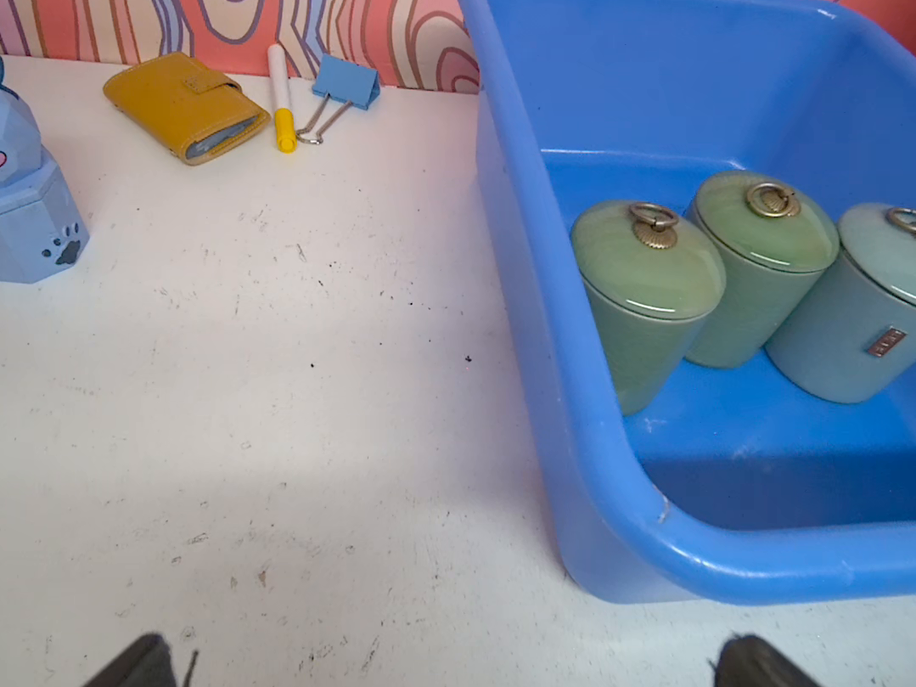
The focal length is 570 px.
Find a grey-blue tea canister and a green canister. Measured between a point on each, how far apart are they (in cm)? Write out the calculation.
Grey-blue tea canister: at (902, 284), depth: about 29.5 cm
Green canister: at (767, 224), depth: about 30.1 cm
Gap across the image: about 7.3 cm
Depth gap = 30.1 - 29.5 = 0.6 cm
Straight-line distance = sqrt(gap across the image^2 + depth gap^2) = sqrt(7.3^2 + 0.6^2) = 7.3 cm
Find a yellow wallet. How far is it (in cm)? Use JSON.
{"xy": [183, 101], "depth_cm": 42.7}
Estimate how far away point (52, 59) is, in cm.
50.6
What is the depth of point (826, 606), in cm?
27.9
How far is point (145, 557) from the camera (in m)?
0.254
